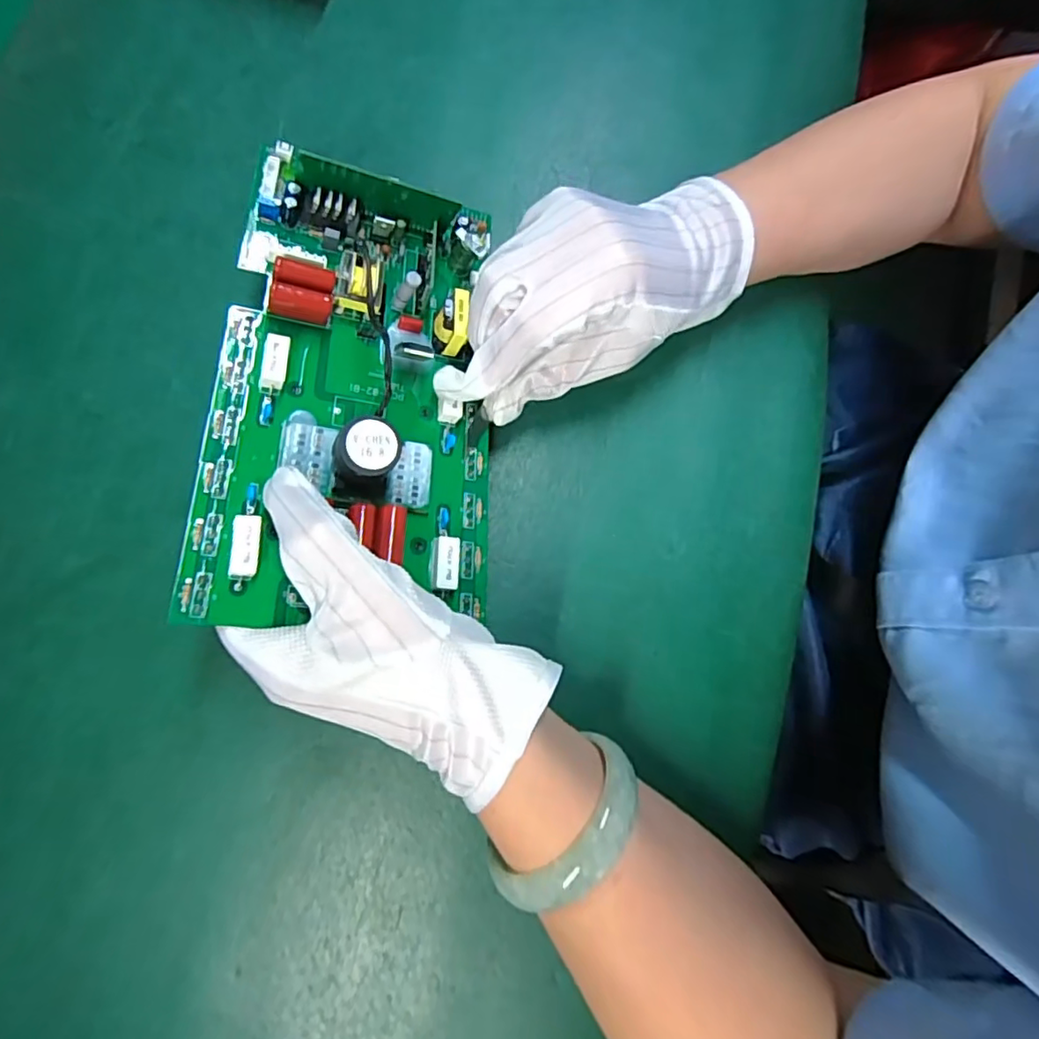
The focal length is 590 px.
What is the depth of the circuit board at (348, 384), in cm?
26.8
